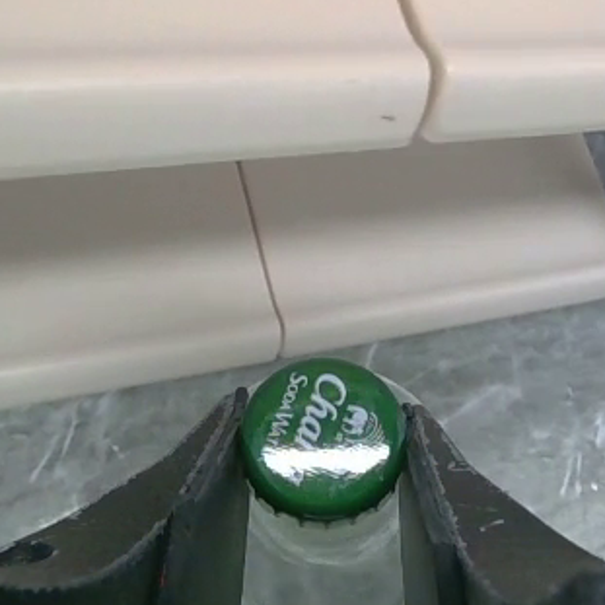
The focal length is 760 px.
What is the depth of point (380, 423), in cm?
12.1
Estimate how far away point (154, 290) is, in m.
0.371
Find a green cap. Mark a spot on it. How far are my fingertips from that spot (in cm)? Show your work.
Where the fingertips would meet: pixel (332, 418), depth ≈ 14.9 cm
Green cap: pixel (323, 421), depth ≈ 12.4 cm
Ahead = object depth - fingertip depth = 12.4 - 14.9 = -2.5 cm
Right of the fingertips ≈ 0.0 cm
Down from the fingertips ≈ -0.3 cm
Straight-line distance = sqrt(ahead^2 + right^2 + down^2) = sqrt((-2.5)^2 + 0.0^2 + (-0.3)^2) = 2.5 cm
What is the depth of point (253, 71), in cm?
18.4
